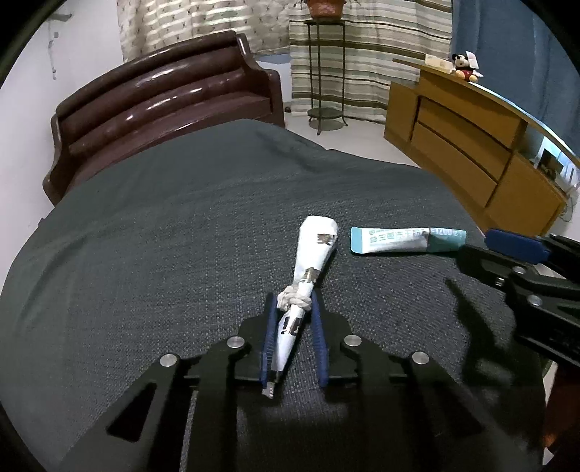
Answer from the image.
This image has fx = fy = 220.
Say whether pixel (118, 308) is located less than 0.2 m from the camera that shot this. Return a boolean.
true

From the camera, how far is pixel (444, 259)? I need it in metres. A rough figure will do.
0.14

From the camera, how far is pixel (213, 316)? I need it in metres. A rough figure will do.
0.12

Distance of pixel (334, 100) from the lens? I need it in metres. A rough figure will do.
1.60

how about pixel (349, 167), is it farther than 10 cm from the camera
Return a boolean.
true

